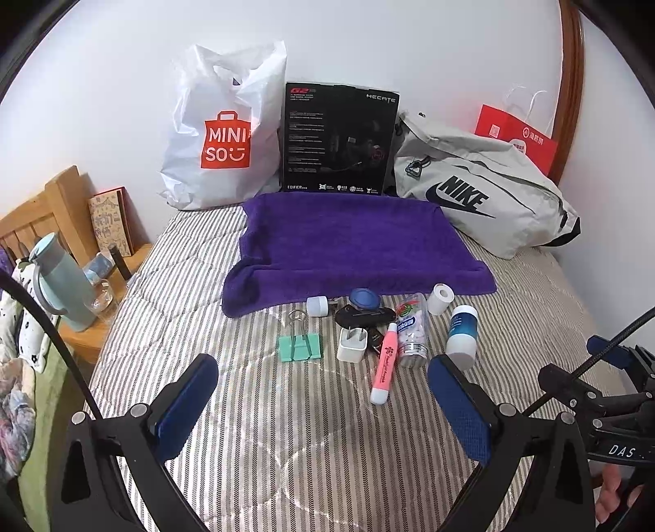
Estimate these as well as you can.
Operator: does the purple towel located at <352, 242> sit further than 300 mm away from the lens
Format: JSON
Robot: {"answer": true}
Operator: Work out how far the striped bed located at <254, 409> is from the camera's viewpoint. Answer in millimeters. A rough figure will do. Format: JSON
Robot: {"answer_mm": 208}
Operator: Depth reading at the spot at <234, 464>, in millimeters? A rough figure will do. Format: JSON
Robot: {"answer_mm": 168}
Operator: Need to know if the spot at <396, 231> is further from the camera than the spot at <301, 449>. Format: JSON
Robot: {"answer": true}
